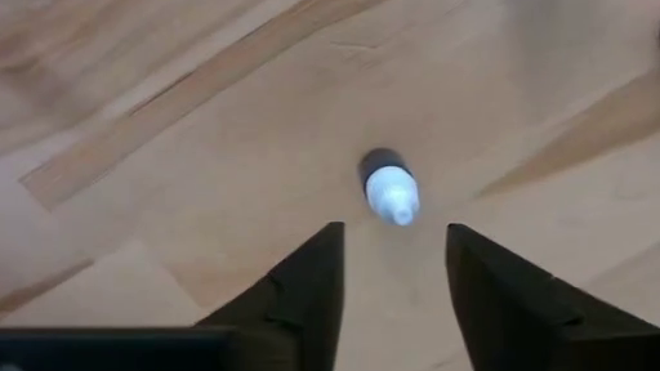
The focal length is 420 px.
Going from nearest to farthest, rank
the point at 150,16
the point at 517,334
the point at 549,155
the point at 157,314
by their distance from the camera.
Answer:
the point at 517,334 < the point at 150,16 < the point at 549,155 < the point at 157,314

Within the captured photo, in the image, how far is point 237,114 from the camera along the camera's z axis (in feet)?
0.562

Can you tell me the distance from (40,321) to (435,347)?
0.191m

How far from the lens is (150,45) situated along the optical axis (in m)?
0.161

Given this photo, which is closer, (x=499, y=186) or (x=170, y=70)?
(x=170, y=70)

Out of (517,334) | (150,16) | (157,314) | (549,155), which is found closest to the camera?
(517,334)

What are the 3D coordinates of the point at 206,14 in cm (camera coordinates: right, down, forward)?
(-4.6, -6.4, 15.7)

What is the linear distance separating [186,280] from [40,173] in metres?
0.074

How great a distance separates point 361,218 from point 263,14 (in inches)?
3.71

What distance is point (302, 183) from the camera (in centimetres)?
18.3

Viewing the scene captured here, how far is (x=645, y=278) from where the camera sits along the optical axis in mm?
207

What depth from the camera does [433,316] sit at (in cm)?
21.1

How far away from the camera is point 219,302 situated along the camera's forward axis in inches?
8.03

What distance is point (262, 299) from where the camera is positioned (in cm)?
6.7

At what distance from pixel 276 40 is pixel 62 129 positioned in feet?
0.301

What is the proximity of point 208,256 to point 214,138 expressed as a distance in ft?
0.184

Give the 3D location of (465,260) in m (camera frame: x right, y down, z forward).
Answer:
(0.029, 0.016, 0.088)

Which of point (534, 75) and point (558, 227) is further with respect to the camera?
point (558, 227)

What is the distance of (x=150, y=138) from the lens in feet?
0.571

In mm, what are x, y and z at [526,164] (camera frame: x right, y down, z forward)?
(89, -10, 182)

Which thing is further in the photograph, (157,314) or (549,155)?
(157,314)

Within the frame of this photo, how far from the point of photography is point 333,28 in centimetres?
16.0

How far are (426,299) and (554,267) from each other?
68 mm
